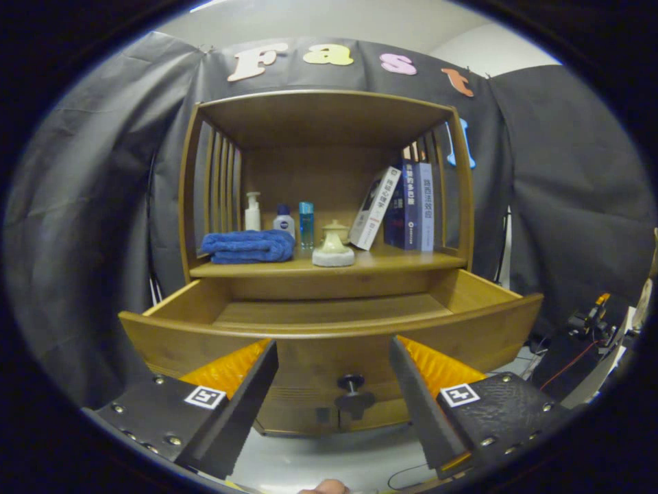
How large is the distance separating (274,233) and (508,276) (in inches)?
50.14

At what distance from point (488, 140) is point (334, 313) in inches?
44.82

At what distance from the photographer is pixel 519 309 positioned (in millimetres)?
190

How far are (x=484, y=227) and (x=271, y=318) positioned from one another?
99.8cm

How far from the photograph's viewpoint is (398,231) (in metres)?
0.580

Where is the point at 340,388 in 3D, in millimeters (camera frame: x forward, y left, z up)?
(182, -11, -162)

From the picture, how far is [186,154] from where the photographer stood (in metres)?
0.311

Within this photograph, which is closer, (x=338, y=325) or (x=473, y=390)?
(x=473, y=390)

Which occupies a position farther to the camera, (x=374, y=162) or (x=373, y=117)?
(x=374, y=162)

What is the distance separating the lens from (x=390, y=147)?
0.675 m

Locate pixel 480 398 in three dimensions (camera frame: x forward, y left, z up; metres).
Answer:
(0.049, -0.056, -0.064)

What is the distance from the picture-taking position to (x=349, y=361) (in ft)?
0.585

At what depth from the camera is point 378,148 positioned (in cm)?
69.1

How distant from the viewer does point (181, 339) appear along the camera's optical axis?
169 mm

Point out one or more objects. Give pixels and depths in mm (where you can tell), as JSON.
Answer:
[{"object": "folded blue towel", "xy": [248, 247], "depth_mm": 400}, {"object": "dark round knob", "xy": [352, 384], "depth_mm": 175}, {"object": "white pump bottle", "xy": [251, 213], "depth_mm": 614}, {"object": "wooden cabinet", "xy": [324, 206], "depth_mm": 703}, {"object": "countertop", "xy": [386, 263], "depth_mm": 395}, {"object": "slim clear blue bottle", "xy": [306, 226]}]

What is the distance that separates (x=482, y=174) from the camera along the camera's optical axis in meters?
0.795

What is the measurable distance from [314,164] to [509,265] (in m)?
1.176

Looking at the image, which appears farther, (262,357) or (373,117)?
(373,117)
